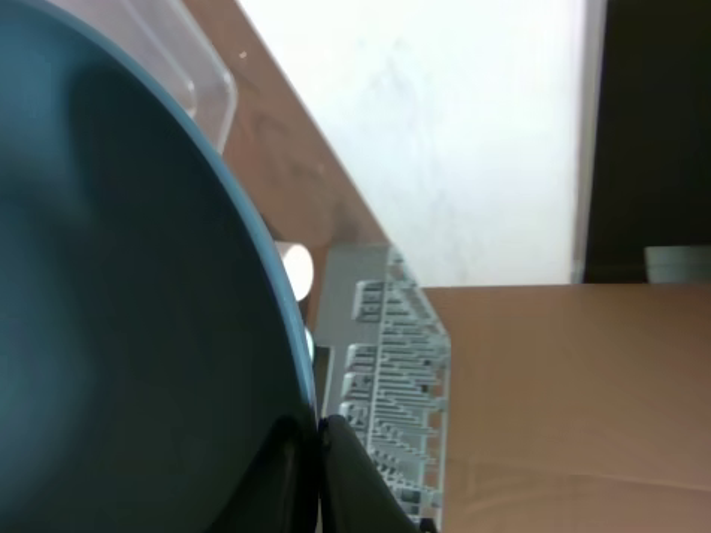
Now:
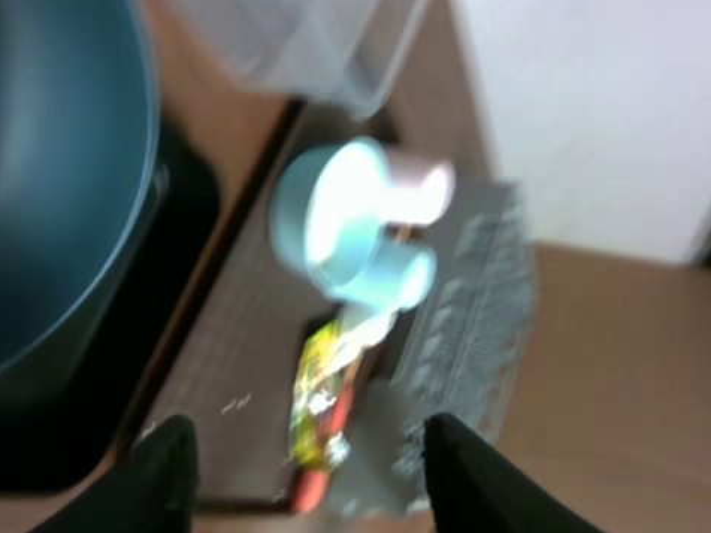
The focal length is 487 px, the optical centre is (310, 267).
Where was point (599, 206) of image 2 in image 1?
[481, 246]
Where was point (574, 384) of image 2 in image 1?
[505, 415]
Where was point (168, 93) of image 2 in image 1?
out of view
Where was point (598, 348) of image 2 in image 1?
[517, 375]
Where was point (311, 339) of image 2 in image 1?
hidden
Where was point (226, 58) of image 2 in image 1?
hidden
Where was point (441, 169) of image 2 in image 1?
[301, 248]
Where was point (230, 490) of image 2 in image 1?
out of view
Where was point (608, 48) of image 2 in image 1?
[437, 117]
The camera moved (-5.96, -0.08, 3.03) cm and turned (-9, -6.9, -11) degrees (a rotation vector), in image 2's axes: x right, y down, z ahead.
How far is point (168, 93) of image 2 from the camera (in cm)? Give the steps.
Match in image 1: out of view, so can't triangulate
Estimated depth: about 28.3 cm
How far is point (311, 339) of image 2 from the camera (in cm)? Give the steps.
Match in image 1: hidden, so can't triangulate
Estimated depth: about 47.2 cm
